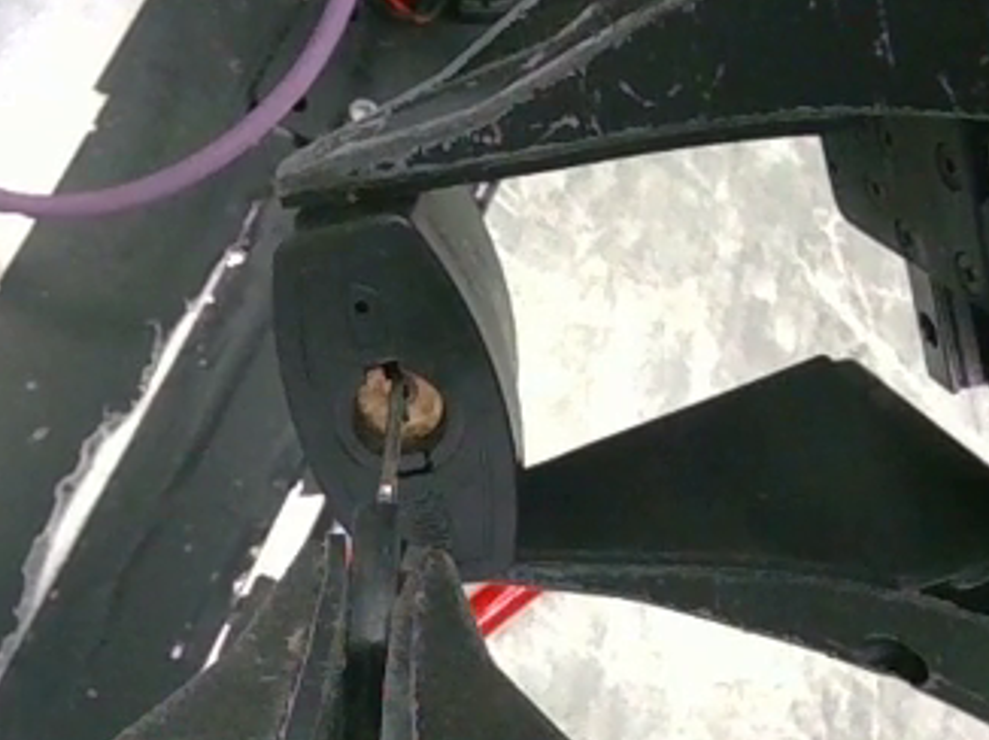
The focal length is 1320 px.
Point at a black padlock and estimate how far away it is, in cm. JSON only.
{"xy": [389, 298], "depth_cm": 17.5}
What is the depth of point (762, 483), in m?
0.191
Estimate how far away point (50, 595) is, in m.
0.376
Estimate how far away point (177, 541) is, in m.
0.392
